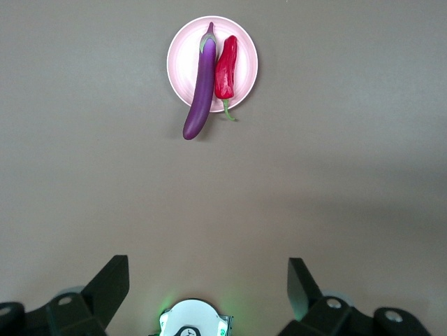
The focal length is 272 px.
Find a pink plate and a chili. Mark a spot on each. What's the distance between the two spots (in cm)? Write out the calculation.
Pink plate: pixel (182, 63), depth ≈ 59.9 cm
Chili: pixel (225, 66), depth ≈ 56.5 cm
Difference across the image ≈ 9.8 cm
Depth difference = 59.9 − 56.5 = 3.4 cm
Distance = √(difference across the image² + depth difference²) = √(9.8² + 3.4²) = 10.4 cm
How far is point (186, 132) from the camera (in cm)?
57.0
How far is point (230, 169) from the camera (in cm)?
65.7
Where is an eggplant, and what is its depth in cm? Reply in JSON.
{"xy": [199, 87], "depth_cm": 56.1}
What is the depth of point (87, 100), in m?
0.636
